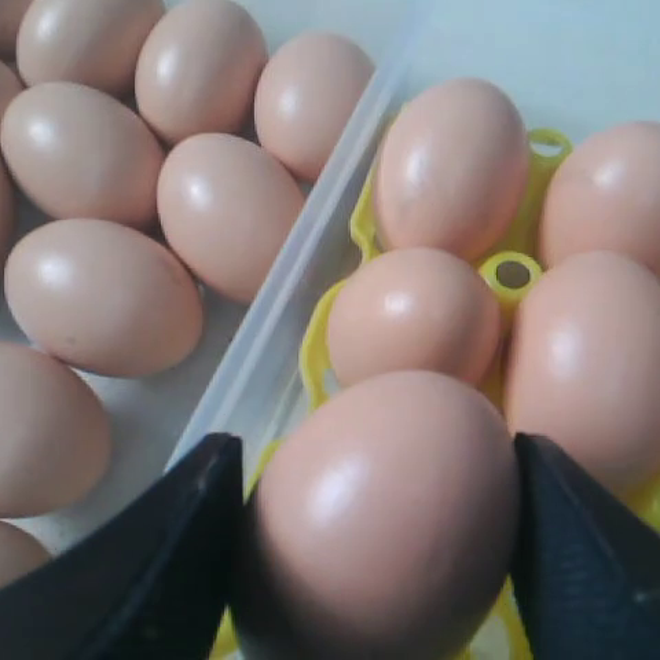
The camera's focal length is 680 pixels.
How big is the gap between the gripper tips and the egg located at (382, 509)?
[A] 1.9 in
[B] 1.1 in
[B]
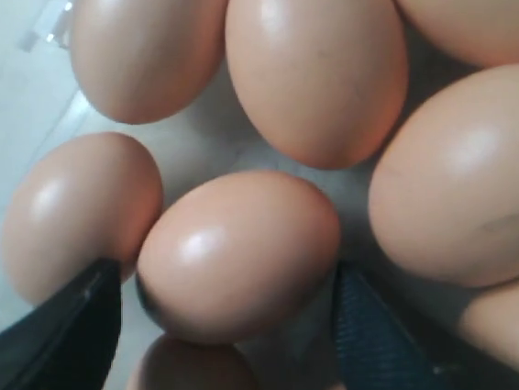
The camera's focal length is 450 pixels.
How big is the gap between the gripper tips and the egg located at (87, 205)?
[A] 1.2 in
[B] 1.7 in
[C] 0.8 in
[B]
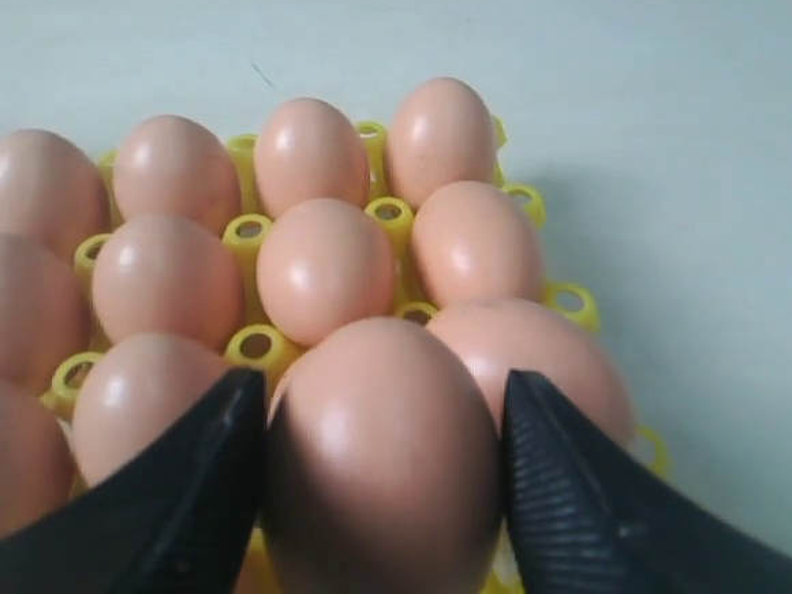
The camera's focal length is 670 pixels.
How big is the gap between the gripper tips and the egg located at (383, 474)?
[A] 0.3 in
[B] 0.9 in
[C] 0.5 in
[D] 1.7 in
[B]
